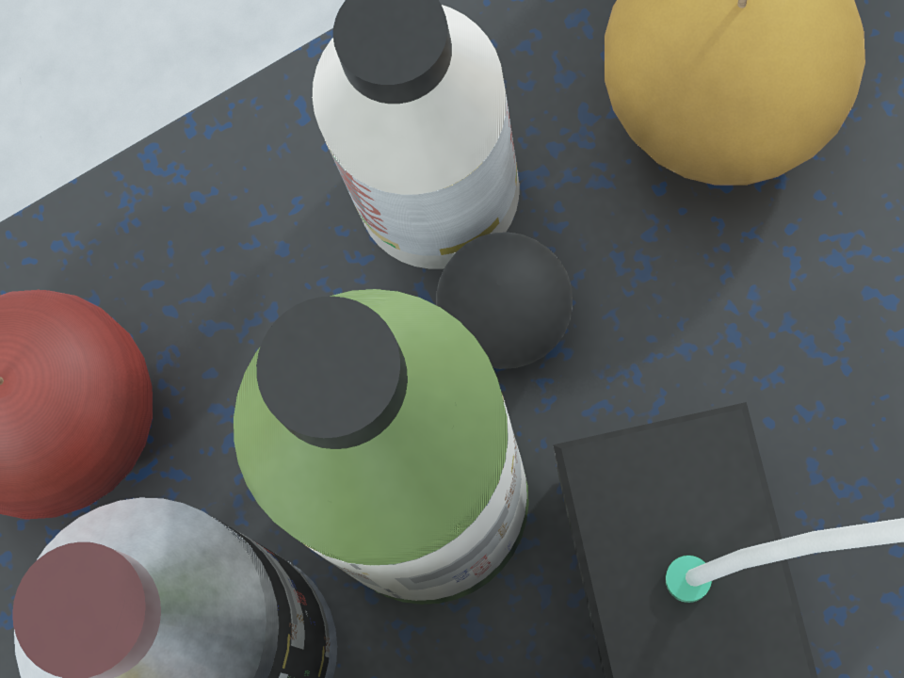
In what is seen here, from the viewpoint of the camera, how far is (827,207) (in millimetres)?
531

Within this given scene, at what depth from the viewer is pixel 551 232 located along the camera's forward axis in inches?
21.16

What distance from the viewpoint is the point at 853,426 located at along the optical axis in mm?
513

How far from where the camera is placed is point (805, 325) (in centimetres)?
52.2

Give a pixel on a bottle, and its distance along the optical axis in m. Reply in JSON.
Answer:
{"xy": [417, 126], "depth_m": 0.440}

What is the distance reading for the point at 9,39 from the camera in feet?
4.674

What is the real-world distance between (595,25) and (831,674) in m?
0.226

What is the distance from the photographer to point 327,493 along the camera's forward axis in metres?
0.367

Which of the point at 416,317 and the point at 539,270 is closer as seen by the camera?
the point at 416,317

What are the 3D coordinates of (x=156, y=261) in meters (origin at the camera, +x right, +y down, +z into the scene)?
(-0.099, -0.026, 0.548)

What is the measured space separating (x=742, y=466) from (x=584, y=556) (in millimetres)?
50

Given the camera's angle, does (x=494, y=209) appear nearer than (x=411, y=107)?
No

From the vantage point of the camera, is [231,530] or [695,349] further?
[695,349]

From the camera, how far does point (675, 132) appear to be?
0.486 metres

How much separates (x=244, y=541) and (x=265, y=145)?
17.8 centimetres

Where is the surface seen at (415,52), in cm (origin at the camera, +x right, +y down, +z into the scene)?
(-0.9, -7.4, 42.1)

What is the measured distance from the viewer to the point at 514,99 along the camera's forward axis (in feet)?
1.804

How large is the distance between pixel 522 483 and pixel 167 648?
133 millimetres
